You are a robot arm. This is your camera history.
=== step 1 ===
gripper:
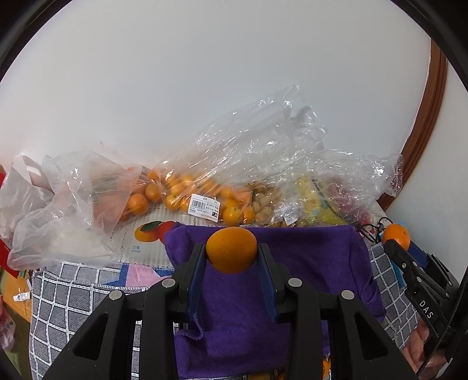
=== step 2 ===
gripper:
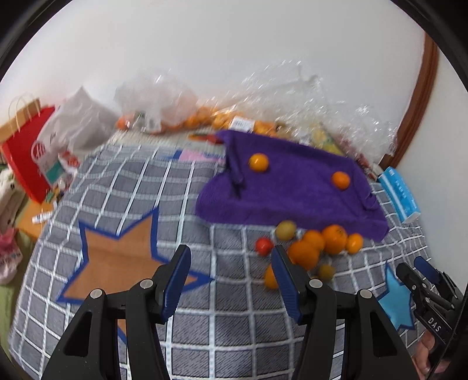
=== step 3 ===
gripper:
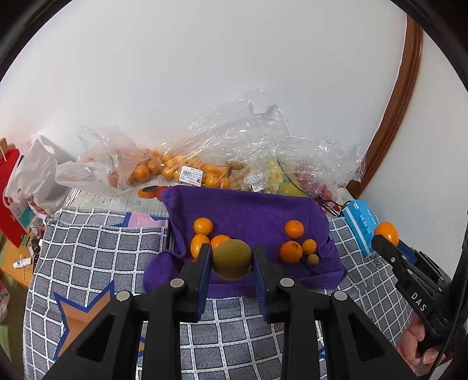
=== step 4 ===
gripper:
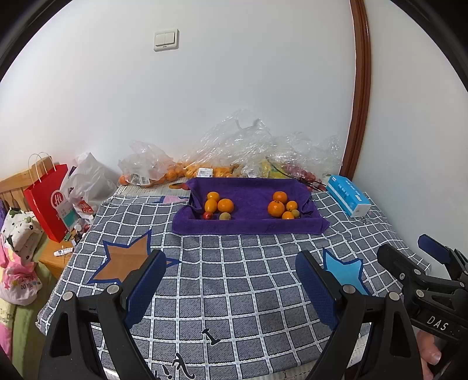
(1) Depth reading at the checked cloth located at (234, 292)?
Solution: About 275 mm.
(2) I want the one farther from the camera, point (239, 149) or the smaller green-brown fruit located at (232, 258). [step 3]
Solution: Point (239, 149).
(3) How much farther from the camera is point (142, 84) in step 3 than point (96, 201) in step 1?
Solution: 142 mm.
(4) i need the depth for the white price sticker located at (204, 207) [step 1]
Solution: About 302 mm.
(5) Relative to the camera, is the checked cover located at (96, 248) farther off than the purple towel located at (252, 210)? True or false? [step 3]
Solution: False.
